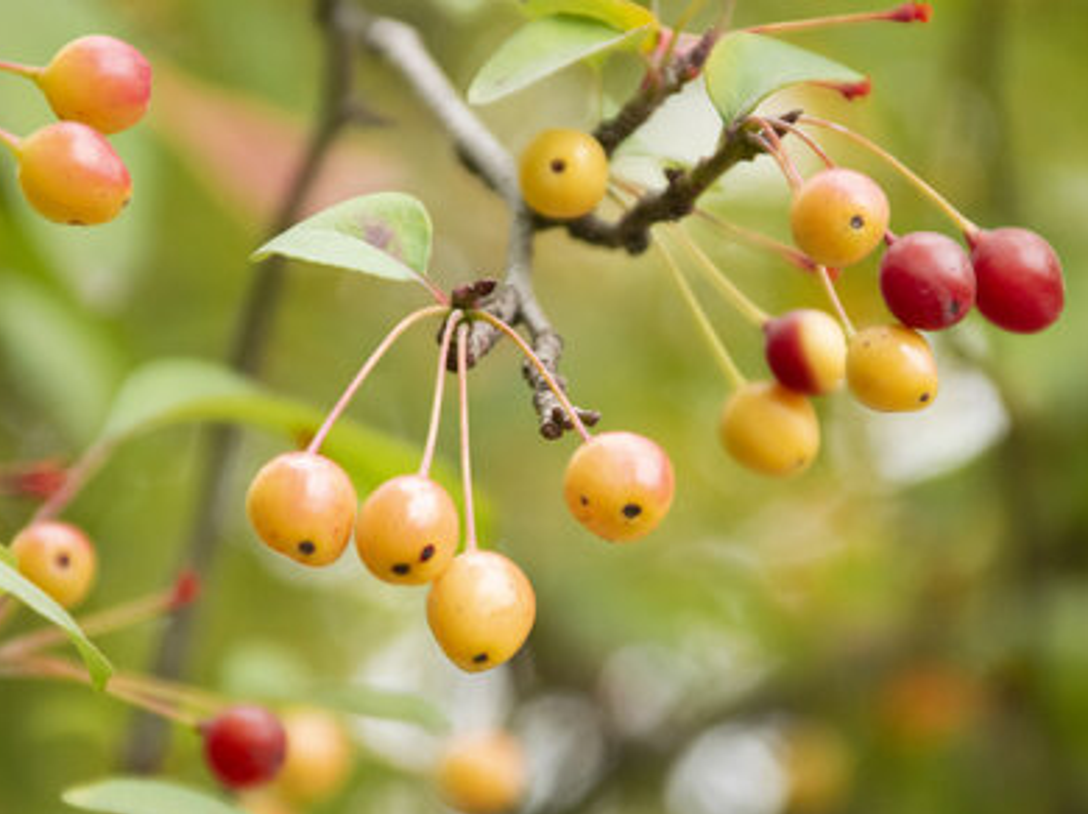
Between the out-of-focus leaf at 244,405 and the fruit stem at 467,447, the one lying at greater depth is the out-of-focus leaf.
From where the picture was taken, the orange-red crabapple at 620,486 is about 218 mm away.
From the viewpoint of this photo, the surface at 793,358 is 238 mm away.
The image puts the surface at 1030,288 at a depth of 226 mm.
The distance separating the orange-red crabapple at 620,486 and the fruit stem at 467,447 is roughly 14 mm.
From the out-of-focus leaf at 244,405 to the surface at 1030,288 it is 97 mm.
